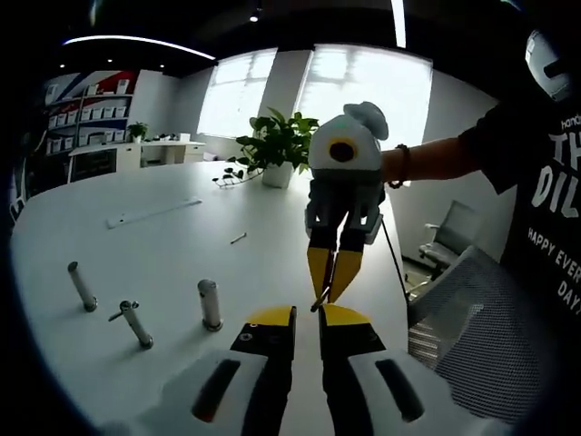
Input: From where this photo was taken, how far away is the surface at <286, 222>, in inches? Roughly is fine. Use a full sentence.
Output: The camera is separated from the surface at <286, 222> by 21 inches.
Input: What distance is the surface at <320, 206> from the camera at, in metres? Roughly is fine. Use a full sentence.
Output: The depth of the surface at <320, 206> is 0.20 metres.
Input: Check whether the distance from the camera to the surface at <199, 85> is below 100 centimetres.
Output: No
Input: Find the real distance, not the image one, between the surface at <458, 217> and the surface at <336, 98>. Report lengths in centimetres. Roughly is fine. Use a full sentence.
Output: From the surface at <458, 217> to the surface at <336, 98> it is 214 centimetres.
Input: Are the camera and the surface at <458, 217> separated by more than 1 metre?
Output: Yes
